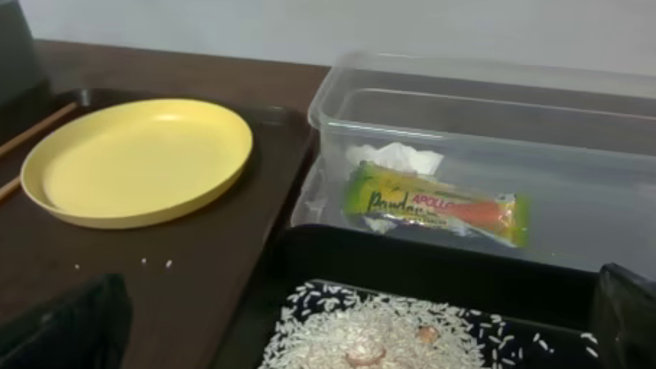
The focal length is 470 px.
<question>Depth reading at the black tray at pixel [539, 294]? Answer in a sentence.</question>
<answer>I'd say 27.6cm.</answer>
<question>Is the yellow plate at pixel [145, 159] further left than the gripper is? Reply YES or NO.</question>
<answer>YES</answer>
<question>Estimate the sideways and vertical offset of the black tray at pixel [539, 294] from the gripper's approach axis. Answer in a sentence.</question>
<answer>You'd move 11.1cm right and 12.7cm down.</answer>
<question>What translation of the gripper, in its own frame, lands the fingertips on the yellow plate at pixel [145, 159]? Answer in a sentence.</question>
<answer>Go 18.7cm left, 12.1cm down and 30.1cm forward.</answer>
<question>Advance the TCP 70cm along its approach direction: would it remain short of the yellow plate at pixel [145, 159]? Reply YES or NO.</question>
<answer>NO</answer>
